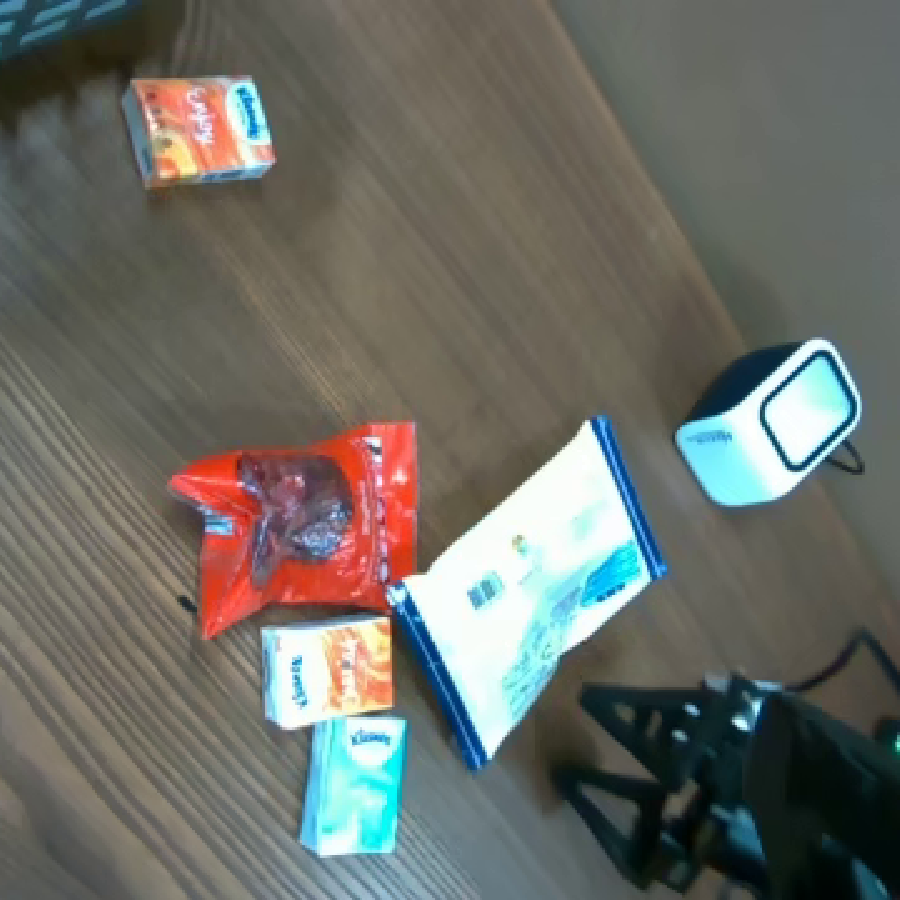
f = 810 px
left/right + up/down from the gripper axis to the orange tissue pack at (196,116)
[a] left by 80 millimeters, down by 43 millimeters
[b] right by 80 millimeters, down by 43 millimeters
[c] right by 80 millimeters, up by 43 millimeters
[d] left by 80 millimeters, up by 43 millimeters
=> [d]
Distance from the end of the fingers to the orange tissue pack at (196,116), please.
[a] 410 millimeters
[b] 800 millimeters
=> [a]
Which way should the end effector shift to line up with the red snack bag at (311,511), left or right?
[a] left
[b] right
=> [a]
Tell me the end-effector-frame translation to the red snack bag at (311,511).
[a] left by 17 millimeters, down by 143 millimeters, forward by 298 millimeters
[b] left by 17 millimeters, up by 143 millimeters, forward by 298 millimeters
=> [a]
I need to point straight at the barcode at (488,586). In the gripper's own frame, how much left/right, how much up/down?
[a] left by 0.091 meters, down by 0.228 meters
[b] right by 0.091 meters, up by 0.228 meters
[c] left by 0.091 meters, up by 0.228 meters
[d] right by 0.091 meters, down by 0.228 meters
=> [d]
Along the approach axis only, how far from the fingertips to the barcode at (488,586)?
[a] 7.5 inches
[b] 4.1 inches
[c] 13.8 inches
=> [c]
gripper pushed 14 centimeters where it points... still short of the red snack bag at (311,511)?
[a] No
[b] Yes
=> [b]
